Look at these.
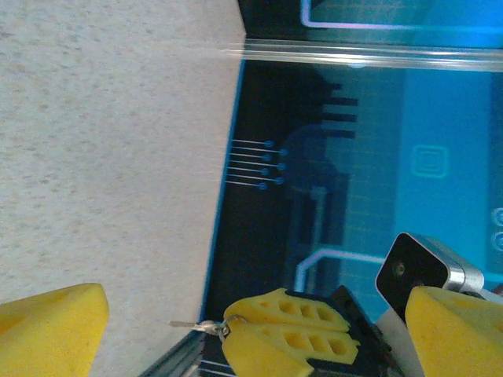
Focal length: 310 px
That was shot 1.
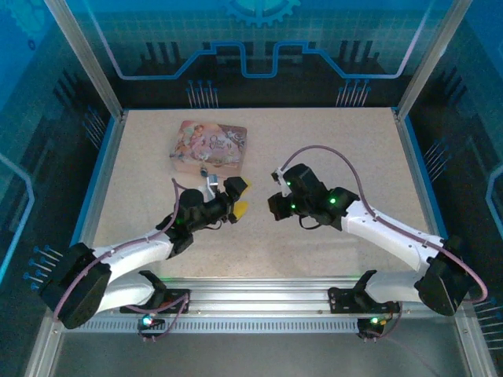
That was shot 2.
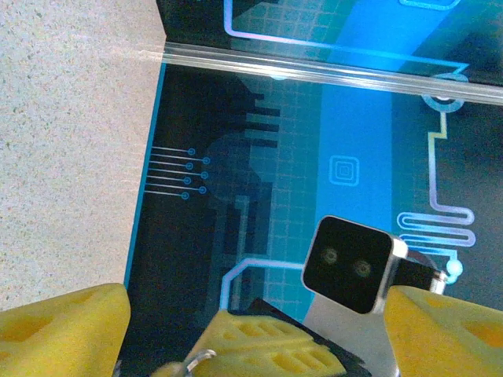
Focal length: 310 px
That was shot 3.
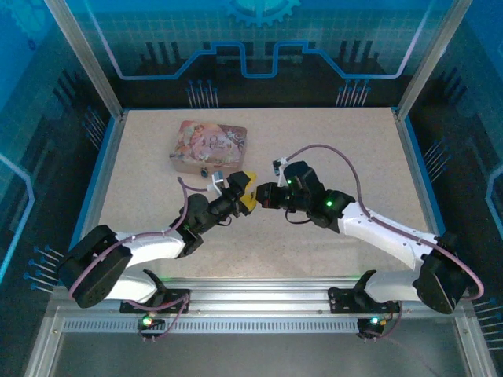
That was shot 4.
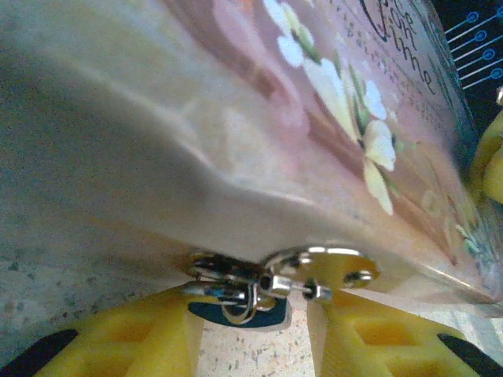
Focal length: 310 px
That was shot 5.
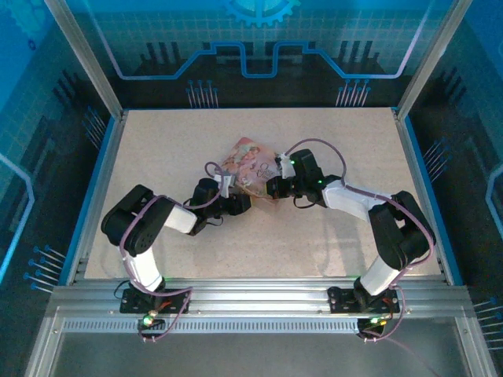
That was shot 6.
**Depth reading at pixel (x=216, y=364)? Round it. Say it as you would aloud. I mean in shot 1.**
Seventy centimetres

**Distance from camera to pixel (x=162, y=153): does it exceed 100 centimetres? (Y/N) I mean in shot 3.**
N

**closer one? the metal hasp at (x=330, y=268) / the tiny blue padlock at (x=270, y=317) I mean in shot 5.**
The metal hasp

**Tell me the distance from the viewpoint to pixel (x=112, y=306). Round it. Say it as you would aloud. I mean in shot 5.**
Nine centimetres

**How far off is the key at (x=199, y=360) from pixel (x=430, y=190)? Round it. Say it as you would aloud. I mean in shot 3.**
Eighty-four centimetres

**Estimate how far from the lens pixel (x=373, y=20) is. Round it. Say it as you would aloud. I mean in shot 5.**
Eight centimetres

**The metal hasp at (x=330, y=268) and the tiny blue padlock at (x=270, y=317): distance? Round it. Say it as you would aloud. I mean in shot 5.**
Three centimetres

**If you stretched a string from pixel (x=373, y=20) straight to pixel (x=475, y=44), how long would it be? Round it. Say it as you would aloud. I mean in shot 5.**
Sixty-four centimetres

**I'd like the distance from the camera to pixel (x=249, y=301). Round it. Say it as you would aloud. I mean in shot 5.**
Seven centimetres

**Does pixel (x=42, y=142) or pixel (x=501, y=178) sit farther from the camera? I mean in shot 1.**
Pixel (x=501, y=178)

